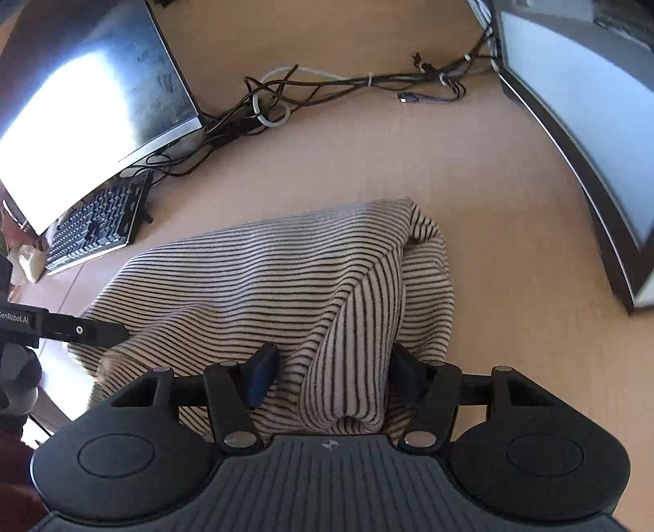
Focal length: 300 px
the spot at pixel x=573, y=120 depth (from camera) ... 15.8 centimeters
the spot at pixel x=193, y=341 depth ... 14.5 centimeters
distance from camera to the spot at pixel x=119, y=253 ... 37.8 centimeters
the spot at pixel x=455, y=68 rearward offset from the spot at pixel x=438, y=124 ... 4.4 centimeters
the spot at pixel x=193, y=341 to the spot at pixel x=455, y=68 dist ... 46.7 centimeters
